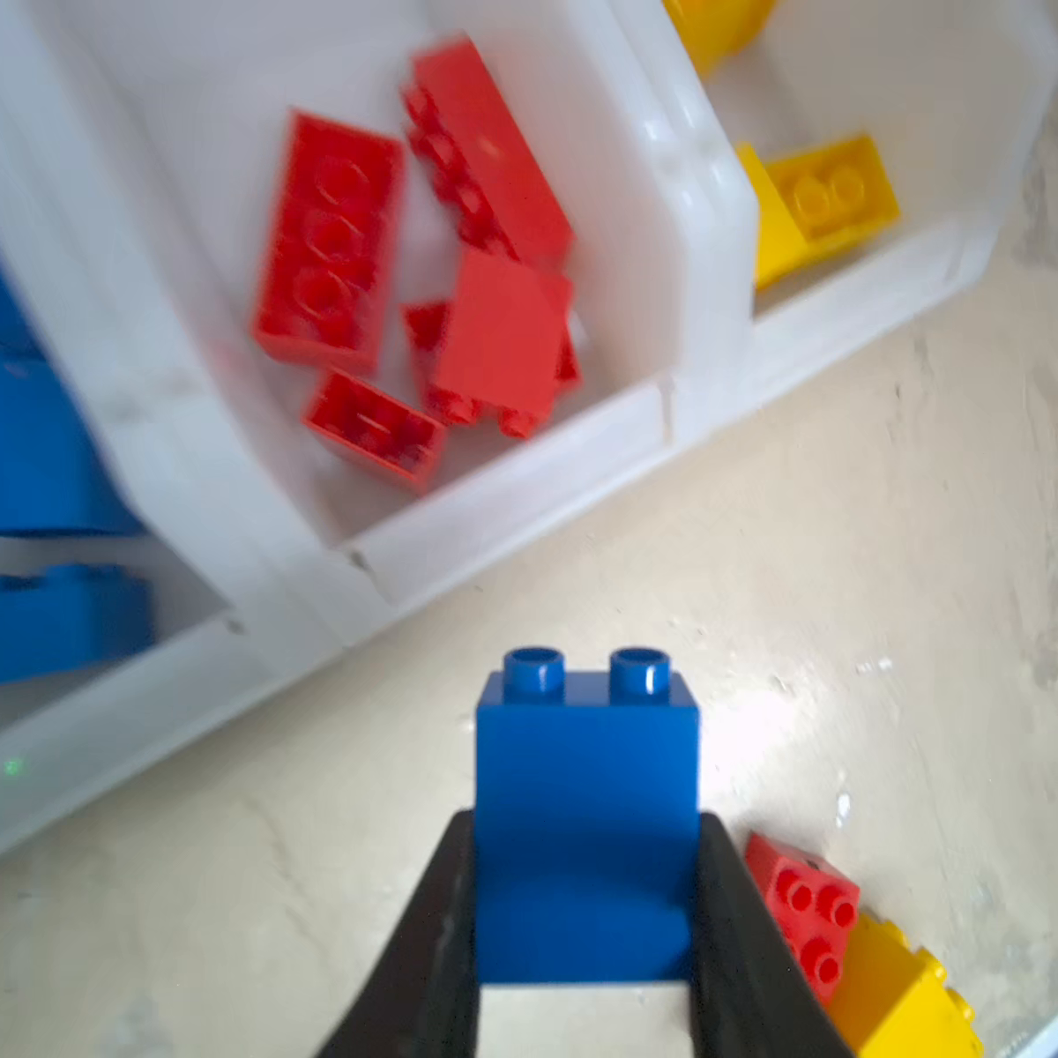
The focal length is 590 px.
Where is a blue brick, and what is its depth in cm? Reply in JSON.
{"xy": [585, 740], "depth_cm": 8.3}
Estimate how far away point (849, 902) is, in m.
0.185
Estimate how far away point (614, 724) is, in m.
0.083
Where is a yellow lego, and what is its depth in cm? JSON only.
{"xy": [897, 1016], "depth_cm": 17.5}
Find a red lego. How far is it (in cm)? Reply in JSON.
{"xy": [327, 273], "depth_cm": 16.4}
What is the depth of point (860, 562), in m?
0.223
